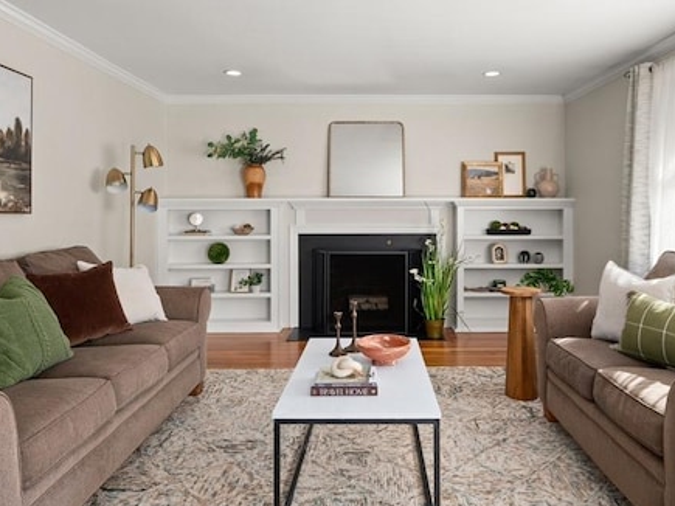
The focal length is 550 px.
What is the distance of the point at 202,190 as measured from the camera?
5761 mm

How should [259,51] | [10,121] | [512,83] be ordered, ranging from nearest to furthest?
1. [10,121]
2. [259,51]
3. [512,83]

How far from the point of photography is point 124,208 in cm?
487

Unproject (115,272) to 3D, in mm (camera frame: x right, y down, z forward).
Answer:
(-1382, 117, 3477)

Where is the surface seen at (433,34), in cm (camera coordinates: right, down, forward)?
(66, -150, 368)

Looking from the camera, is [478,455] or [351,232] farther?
[351,232]

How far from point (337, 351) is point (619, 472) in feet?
4.46

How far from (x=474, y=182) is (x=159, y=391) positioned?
3.87m

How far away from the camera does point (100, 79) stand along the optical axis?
4.40m

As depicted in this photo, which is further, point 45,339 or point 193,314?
point 193,314

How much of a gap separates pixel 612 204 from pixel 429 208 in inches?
67.0

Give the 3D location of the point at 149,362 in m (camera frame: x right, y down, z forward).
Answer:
(-0.92, 0.53, 2.74)

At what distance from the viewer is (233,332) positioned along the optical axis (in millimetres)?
5633

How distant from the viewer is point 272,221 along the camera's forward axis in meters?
5.56

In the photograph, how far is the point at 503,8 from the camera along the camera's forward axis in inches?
127

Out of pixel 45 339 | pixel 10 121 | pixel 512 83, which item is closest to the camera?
pixel 45 339

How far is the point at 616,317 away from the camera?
292cm

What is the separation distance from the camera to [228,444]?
2894 mm

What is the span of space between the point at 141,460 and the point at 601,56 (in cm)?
423

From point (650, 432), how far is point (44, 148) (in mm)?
3758

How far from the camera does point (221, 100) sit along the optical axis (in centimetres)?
566

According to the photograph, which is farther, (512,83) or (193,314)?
(512,83)

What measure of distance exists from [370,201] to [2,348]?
3.73m
